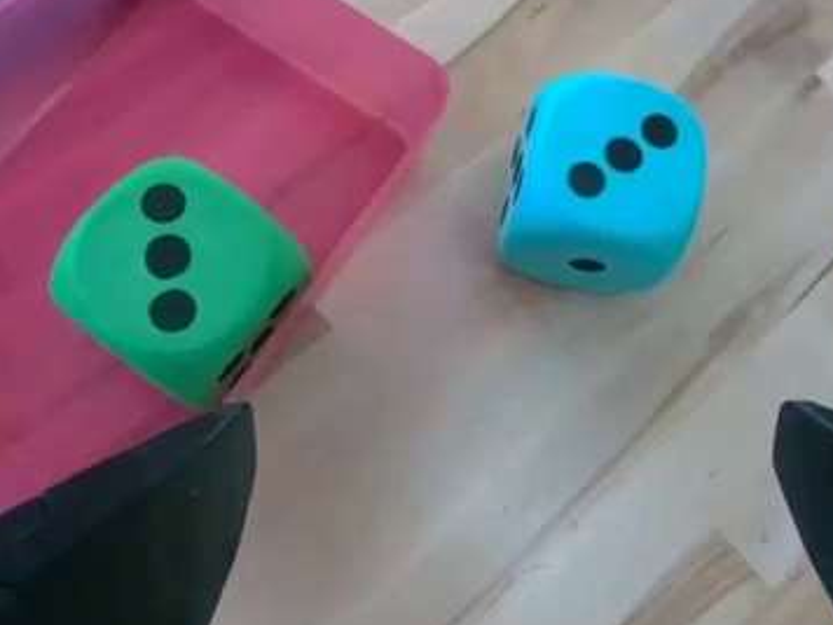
- How much jaw opening does the green die require? No need to be exact.
- 8 cm
